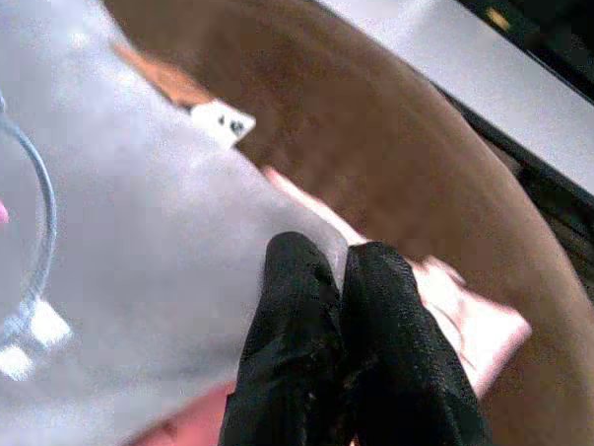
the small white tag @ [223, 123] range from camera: 16.1 in
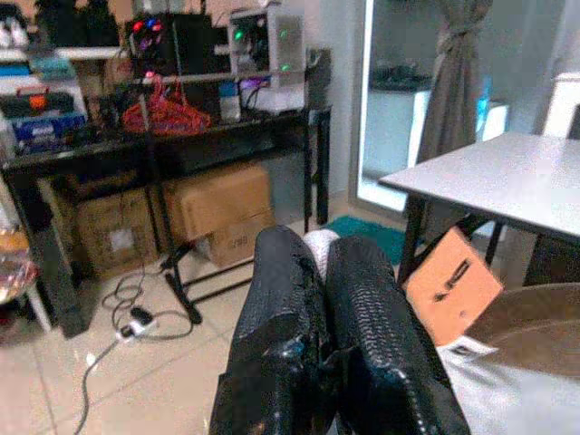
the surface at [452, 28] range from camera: 56.3 in
